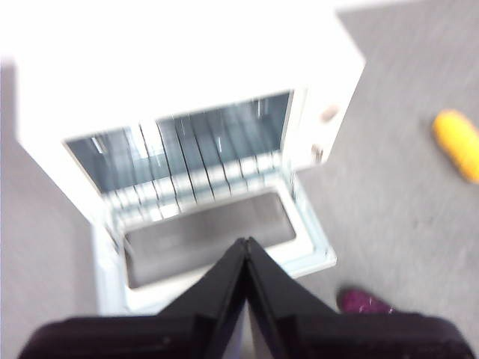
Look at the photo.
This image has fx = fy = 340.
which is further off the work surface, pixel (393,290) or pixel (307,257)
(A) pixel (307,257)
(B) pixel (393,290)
(A)
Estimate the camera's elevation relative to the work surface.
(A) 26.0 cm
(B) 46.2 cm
(B)
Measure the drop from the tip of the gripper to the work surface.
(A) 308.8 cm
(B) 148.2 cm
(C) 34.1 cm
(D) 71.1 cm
(C)
